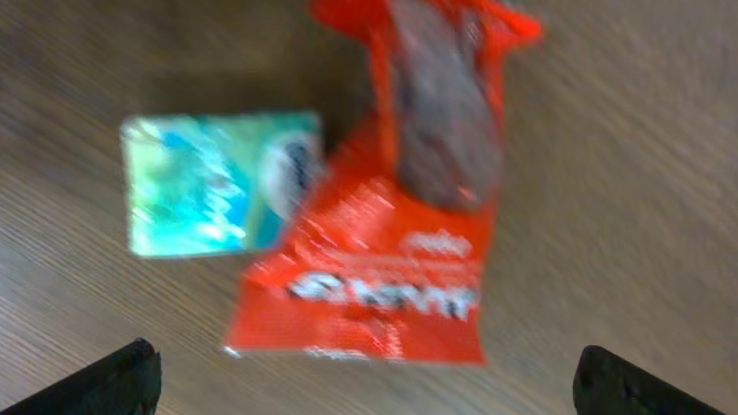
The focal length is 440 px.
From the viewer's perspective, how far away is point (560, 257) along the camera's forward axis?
8.61 inches

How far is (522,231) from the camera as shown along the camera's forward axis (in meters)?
0.216

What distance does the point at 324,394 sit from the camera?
20.2 cm

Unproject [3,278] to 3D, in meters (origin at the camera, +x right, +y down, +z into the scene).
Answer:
(-0.155, 0.030, 0.181)

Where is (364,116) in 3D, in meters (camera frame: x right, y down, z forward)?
(-0.002, -0.042, 0.203)

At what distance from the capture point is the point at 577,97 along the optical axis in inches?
8.63

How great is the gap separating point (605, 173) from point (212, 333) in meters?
0.207

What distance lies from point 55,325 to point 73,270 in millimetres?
25

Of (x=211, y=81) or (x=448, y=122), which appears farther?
(x=211, y=81)

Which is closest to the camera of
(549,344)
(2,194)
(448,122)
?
(448,122)

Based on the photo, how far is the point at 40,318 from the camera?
184 millimetres

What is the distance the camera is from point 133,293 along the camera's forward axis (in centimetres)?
18.9

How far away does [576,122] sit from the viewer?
0.719 feet

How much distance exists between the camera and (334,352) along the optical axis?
0.521 ft

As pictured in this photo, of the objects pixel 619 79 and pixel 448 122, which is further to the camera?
pixel 619 79

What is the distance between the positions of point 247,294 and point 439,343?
0.251 ft

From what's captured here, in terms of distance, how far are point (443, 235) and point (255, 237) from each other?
0.072 metres

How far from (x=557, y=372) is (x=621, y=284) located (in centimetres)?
5.6

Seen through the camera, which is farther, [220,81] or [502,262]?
[502,262]

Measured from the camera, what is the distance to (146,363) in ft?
0.294

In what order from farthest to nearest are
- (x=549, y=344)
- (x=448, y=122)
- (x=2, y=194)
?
(x=549, y=344), (x=2, y=194), (x=448, y=122)

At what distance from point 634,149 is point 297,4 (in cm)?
18.3

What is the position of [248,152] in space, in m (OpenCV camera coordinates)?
(-0.047, -0.021, 0.169)
